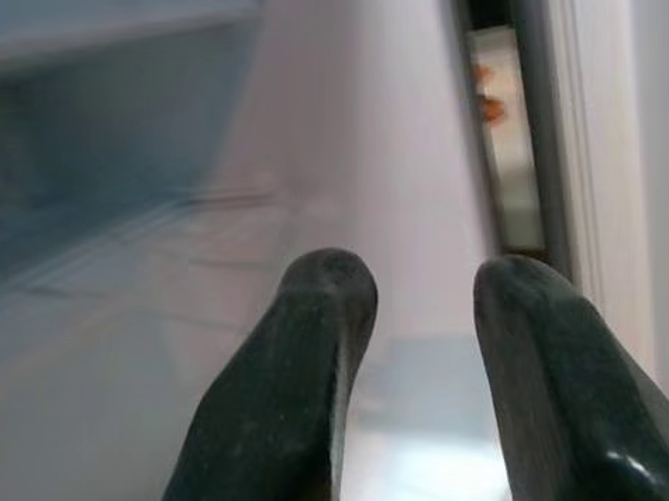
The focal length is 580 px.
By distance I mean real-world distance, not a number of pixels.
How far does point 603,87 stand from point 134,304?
10.91 inches

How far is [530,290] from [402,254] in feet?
0.847

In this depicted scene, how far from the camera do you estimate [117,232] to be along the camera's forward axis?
0.364m

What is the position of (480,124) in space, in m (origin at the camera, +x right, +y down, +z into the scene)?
(0.075, -0.065, 0.287)

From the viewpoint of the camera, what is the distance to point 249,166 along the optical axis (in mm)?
367

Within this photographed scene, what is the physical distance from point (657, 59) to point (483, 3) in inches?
3.22

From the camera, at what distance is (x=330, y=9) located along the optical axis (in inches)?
11.61

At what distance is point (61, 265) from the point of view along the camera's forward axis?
331 millimetres

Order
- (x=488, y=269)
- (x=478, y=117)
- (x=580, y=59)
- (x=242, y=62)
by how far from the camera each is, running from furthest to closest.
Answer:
(x=242, y=62) → (x=478, y=117) → (x=580, y=59) → (x=488, y=269)

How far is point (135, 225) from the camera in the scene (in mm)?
373

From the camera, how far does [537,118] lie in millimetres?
267

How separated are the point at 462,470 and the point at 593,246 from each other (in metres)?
0.164

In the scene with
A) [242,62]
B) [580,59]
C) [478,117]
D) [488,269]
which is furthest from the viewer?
[242,62]

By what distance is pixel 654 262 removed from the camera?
0.258 meters

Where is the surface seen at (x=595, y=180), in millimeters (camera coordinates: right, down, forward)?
(122, -32, 258)

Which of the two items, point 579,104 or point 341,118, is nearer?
point 579,104

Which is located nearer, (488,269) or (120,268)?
(488,269)

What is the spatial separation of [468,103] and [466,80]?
1.1 cm

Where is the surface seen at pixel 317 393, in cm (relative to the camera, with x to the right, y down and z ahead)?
(-0.2, 1.5, 6.3)

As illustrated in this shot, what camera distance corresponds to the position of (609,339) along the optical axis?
68mm

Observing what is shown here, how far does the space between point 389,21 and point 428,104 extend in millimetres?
46

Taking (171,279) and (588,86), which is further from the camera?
(171,279)

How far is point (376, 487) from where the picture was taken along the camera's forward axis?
358mm
